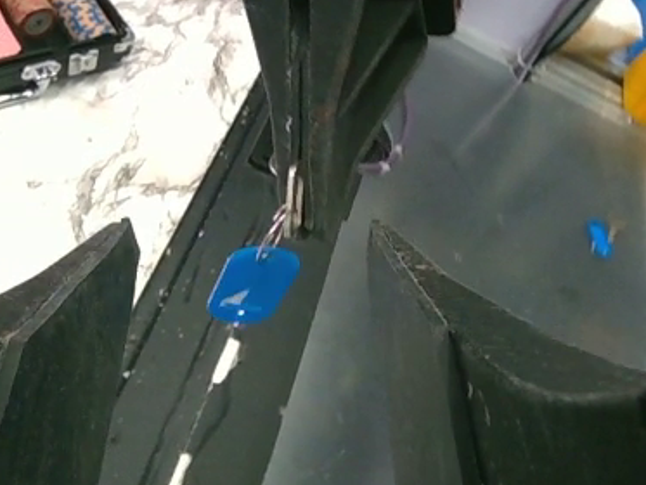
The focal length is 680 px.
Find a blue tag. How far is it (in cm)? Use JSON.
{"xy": [258, 276], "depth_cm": 20.0}
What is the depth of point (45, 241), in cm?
54.7
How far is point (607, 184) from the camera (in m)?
0.854
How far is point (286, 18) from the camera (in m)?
0.187
